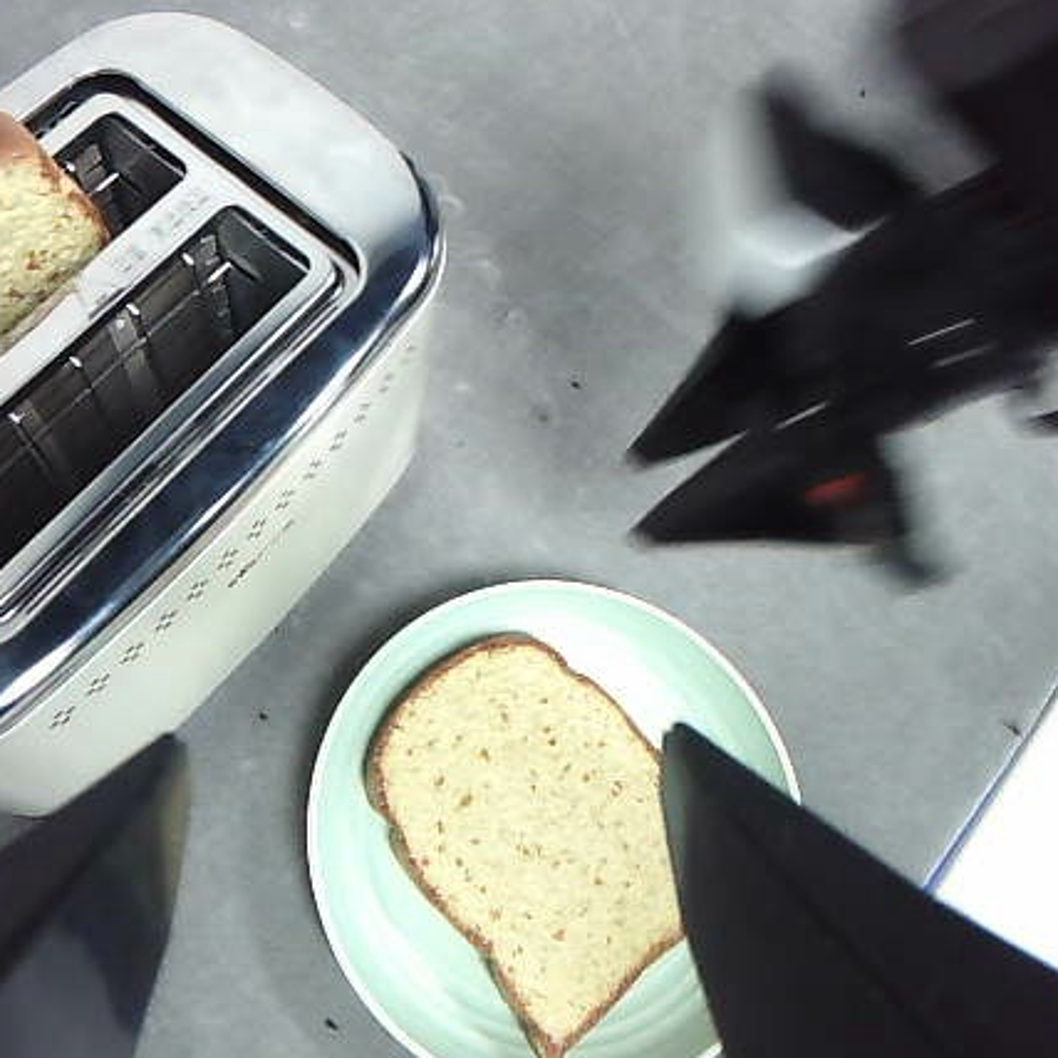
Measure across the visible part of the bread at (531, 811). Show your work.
True size ≈ 13.4 cm
Endpoints: (431, 669), (643, 968)
Apparent size = √((643 − 431)² + (968 − 669)²) = 367 px
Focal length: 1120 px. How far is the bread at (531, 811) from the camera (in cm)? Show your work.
Distance = focal length × true size / apparent size = 1120 × 13.4 / 367 = 40.9 cm
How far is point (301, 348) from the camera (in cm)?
34.6
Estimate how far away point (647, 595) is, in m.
0.52
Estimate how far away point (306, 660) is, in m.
0.50
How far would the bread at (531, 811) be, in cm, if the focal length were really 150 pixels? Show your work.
Distance = focal length × true size / apparent size = 150 × 13.4 / 367 = 5.5 cm
